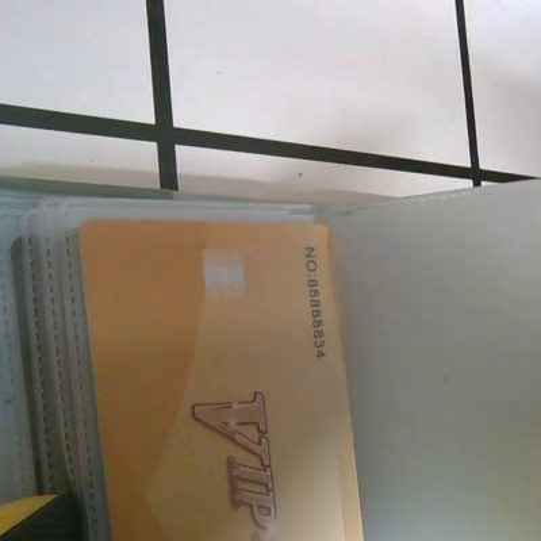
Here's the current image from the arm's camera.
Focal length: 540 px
The gripper needs to line up with the orange VIP card at (214, 433); what side-to-side move does that take? In inches, please. Just the number. Positive means right. -> -1.0
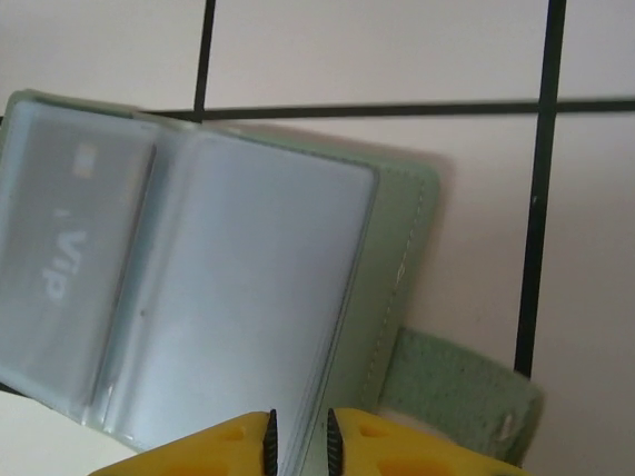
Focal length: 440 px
The gripper needs to line up with the grey card; what side-to-side move does that take? In inches, please. Just the number. Use signs: + is right. -> -3.2
